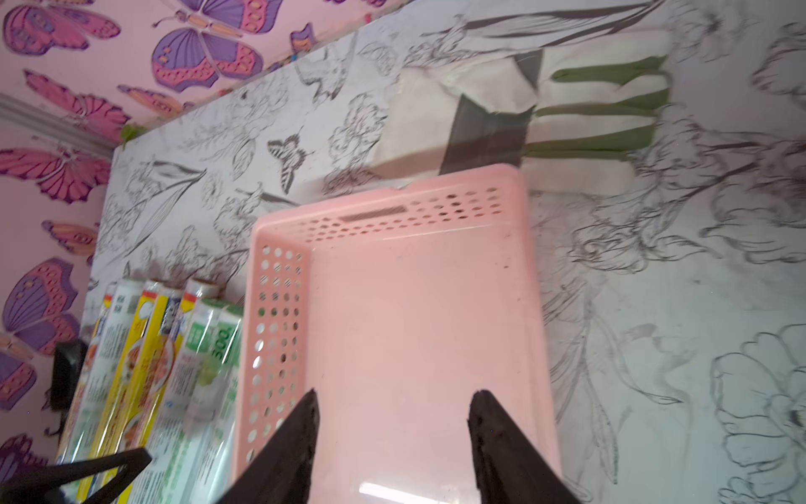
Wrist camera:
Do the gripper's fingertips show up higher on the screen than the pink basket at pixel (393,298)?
no

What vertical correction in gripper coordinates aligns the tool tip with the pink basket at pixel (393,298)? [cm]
down by 9 cm

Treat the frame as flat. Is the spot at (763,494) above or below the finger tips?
below

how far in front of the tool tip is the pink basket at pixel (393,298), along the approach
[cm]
18 cm

